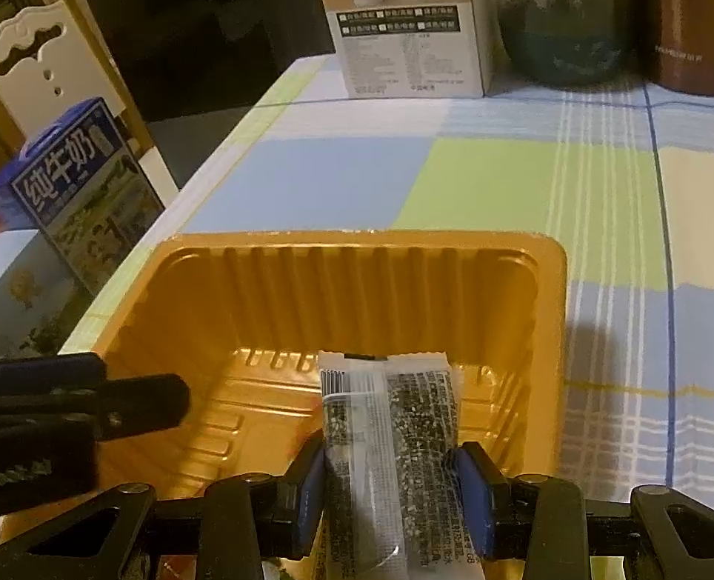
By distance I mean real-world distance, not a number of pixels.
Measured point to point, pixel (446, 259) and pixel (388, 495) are 13.6 cm apart.
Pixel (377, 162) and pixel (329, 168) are 3.9 cm apart.
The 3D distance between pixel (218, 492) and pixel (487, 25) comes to 45.8 cm.
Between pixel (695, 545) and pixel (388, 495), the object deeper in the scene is pixel (388, 495).
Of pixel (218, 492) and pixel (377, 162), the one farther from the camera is pixel (377, 162).
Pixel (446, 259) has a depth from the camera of 24.3 cm.
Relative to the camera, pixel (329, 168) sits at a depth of 43.2 cm.
